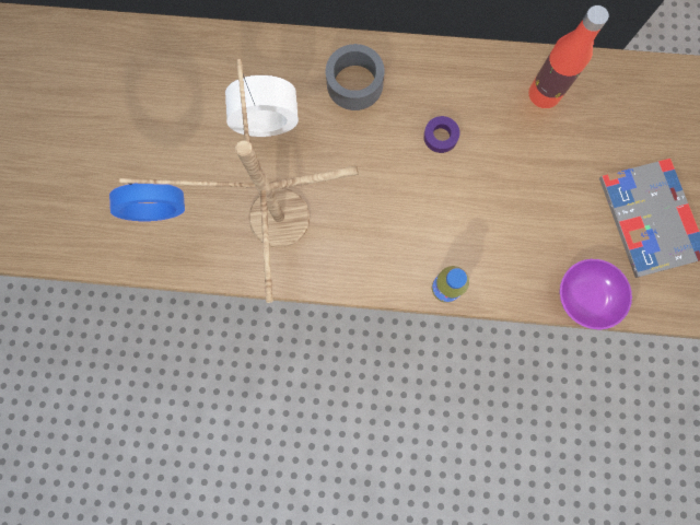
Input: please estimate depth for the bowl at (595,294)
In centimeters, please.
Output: 94.8 centimeters
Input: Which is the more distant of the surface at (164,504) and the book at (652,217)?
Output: the surface at (164,504)
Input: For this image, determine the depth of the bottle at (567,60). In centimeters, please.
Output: 87.5 centimeters
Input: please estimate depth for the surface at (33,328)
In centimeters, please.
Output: 174.8 centimeters
